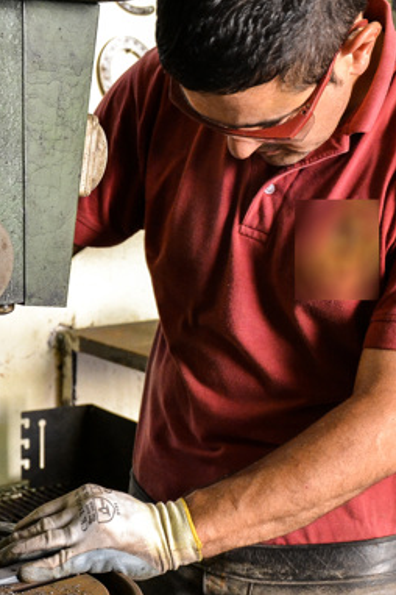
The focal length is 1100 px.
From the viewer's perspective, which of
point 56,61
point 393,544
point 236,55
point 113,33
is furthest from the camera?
point 113,33

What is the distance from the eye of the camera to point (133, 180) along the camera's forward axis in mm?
1588

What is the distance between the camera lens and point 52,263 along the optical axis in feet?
3.19

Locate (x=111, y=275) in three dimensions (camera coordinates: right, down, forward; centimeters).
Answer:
(-21, -5, 267)

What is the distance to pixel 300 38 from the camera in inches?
46.7

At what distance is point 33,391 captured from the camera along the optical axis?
2566 millimetres

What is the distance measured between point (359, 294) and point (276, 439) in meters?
0.22

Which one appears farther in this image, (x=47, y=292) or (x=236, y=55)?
(x=236, y=55)

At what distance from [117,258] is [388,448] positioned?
1500 millimetres

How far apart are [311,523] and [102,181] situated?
57 cm

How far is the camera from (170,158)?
4.94 ft

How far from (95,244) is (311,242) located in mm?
422

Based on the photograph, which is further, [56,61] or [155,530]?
[155,530]

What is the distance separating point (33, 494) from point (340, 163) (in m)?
1.31

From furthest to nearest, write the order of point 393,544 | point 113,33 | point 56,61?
point 113,33 → point 393,544 → point 56,61

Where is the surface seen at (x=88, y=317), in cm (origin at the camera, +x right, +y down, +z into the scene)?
(-26, 5, 264)

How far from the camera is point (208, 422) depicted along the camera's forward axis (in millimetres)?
1424

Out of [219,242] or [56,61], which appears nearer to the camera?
[56,61]

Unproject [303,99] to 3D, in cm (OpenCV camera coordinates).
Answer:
(12, -22, 126)

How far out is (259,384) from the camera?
54.8 inches

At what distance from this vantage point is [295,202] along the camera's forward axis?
4.45 ft

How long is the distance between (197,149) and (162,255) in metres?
0.15

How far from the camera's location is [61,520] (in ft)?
3.74
